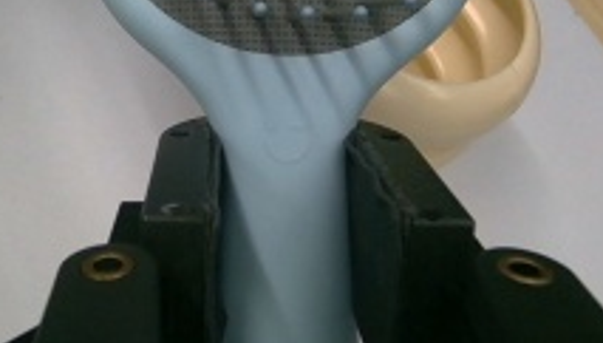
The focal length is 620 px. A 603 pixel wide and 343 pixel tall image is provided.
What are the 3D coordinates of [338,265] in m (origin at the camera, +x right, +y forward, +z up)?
(0.005, 0.090, -0.013)

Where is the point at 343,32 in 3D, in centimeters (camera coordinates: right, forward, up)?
(0.6, 8.8, 2.0)

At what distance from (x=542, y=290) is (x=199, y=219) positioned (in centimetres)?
3.7

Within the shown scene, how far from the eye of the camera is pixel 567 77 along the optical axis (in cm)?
36.5

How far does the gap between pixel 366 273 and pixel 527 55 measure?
6.48 inches

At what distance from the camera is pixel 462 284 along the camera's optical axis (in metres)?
0.075

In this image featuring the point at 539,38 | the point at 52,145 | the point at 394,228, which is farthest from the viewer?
the point at 52,145

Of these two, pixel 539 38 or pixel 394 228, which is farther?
pixel 539 38

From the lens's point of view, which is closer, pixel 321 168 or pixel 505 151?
pixel 321 168

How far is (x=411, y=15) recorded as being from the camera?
90 millimetres

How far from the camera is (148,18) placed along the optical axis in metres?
0.084

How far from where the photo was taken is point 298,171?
0.290 ft

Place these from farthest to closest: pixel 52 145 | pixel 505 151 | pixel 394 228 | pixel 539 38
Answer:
pixel 505 151 → pixel 52 145 → pixel 539 38 → pixel 394 228

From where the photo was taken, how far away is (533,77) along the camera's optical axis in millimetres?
226

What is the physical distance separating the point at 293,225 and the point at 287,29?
2.8 centimetres

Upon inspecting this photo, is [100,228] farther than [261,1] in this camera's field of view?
Yes

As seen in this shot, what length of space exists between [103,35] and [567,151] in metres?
0.248

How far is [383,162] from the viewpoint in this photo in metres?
0.087

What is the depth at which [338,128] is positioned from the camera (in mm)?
91

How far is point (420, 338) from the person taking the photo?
0.077m

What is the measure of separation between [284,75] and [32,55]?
0.221 meters

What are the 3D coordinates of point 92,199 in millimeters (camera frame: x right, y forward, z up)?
(-89, 253, -12)
